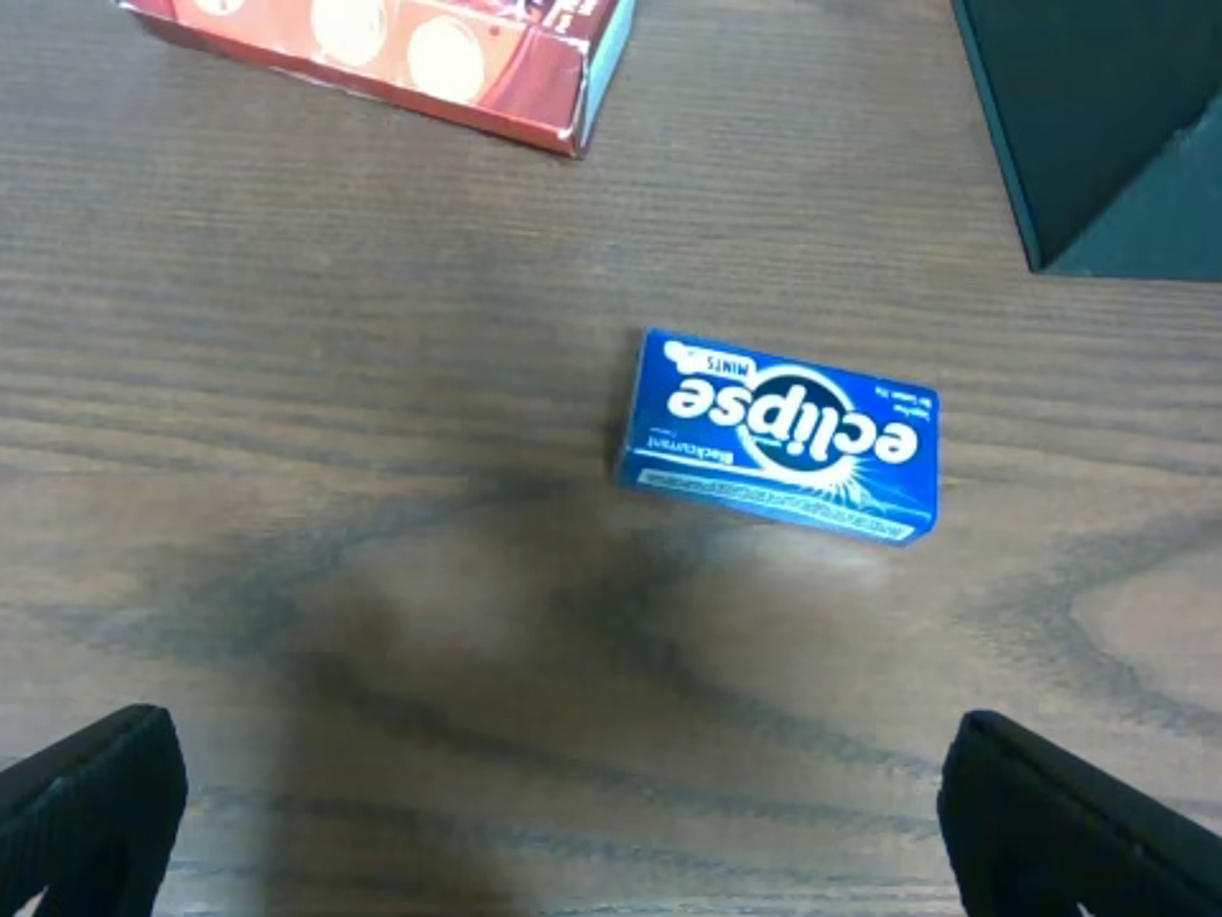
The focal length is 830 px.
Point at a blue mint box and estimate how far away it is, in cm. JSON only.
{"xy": [790, 441], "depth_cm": 19.8}
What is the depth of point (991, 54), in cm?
27.4
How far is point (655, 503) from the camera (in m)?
0.21
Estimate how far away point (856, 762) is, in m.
0.19
